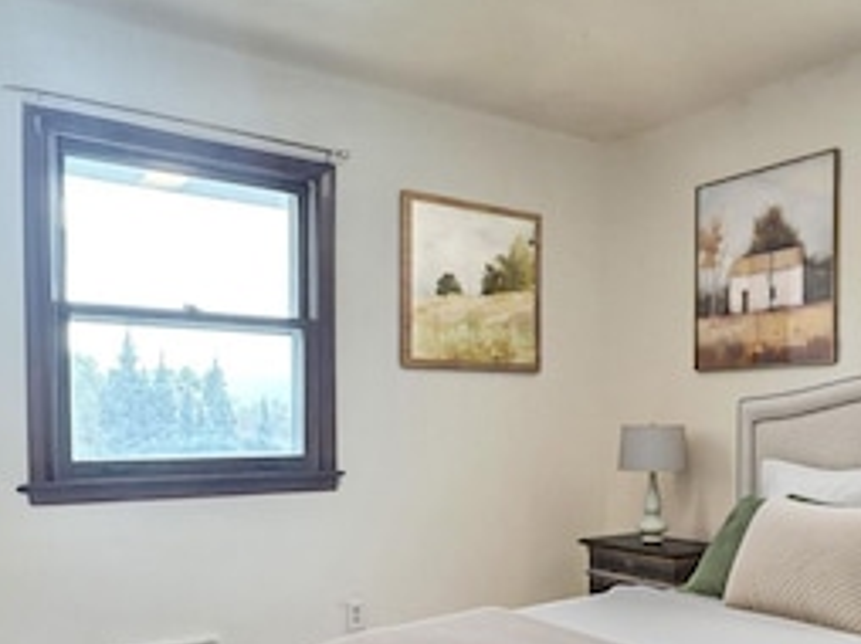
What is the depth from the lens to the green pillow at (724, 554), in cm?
314.8
